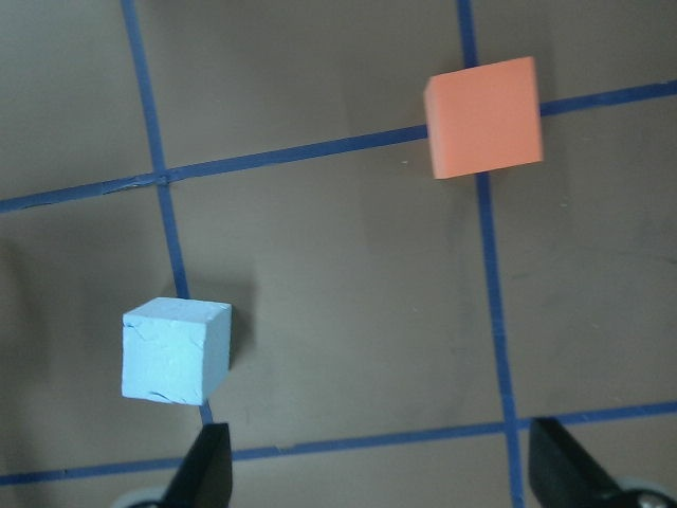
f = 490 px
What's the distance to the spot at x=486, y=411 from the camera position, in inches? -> ~15.2 in
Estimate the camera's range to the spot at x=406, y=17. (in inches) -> ~13.8 in
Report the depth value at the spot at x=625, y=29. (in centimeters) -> ~33.9 cm
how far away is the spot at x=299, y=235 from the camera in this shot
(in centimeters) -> ~38.0 cm
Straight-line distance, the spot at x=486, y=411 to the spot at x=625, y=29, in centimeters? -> ~29.8 cm
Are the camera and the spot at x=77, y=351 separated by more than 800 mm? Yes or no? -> no
